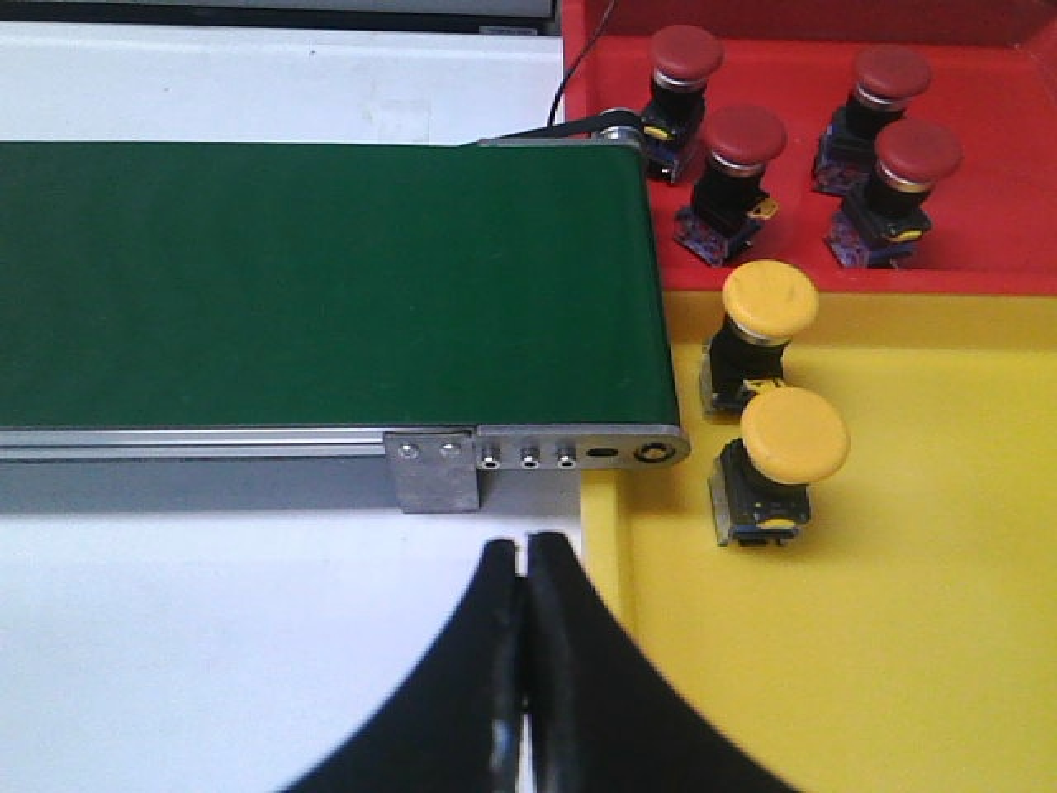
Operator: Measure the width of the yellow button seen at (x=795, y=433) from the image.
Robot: The yellow button seen at (x=795, y=433): about 3.7 centimeters.
